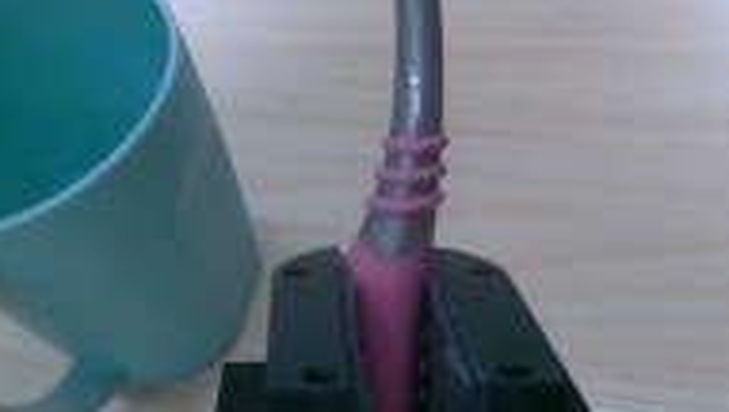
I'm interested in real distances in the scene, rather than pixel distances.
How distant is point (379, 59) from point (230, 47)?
0.212 ft

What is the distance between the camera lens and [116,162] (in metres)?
0.178

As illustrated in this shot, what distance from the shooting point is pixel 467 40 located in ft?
1.060

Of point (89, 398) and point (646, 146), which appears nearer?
point (89, 398)

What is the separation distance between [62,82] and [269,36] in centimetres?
11.7

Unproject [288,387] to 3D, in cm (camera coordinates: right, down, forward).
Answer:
(-0.7, 1.7, 7.6)

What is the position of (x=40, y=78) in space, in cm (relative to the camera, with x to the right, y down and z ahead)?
(-9.5, -3.7, 24.1)

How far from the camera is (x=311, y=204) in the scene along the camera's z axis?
29.1 cm

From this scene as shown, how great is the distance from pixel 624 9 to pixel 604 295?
0.121m

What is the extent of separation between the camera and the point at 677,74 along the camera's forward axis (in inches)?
11.61

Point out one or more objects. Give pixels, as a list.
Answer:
- mug [59, 185]
- toothbrush [410, 101]

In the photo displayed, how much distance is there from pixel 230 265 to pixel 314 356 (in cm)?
16.6

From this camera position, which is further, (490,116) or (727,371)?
(490,116)

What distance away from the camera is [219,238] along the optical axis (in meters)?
0.231

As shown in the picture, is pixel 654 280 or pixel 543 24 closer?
pixel 654 280

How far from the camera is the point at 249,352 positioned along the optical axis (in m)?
0.260

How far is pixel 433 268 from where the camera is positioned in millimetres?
104

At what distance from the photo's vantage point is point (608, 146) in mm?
283
